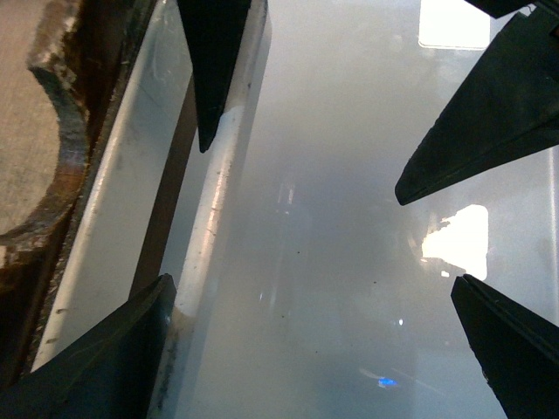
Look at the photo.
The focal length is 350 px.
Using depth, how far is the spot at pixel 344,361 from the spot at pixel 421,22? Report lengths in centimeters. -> 28.3cm.
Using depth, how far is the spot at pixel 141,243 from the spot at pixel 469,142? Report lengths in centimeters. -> 11.0cm.
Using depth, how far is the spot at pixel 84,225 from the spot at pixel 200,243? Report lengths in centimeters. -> 2.8cm.
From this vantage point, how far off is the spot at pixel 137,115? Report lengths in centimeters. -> 9.6cm.
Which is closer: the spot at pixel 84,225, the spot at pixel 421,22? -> The spot at pixel 84,225.
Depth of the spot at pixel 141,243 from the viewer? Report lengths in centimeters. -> 10.6cm.
